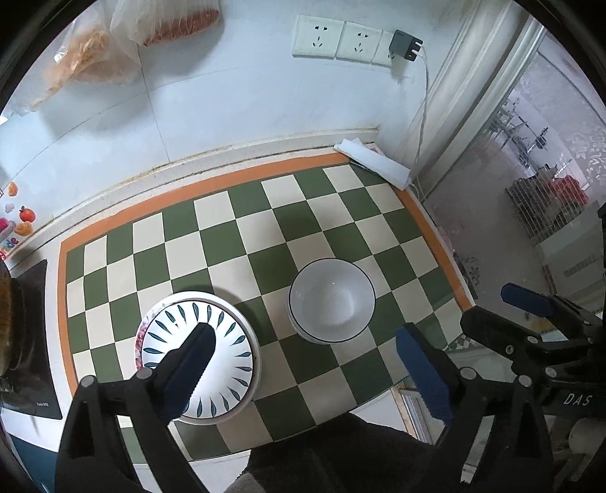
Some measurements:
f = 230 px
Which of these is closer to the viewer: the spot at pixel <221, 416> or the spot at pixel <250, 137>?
The spot at pixel <221, 416>

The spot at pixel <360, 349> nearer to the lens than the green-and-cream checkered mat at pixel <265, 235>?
Yes

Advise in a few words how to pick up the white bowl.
Grip the rim gently, keeping it level.

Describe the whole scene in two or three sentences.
A white bowl and a stack of plates, the top one patterned with dark dashes, sit on a green-and-cream checkered surface with an orange-brown border. Behind them is a pale wall with power sockets, a plugged-in adapter and hanging plastic bags, and a folded white cloth or paper lies near the back edge. Dark gripper fingers reach in from the bottom, and a glass pane is on the right.

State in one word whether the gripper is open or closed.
Open

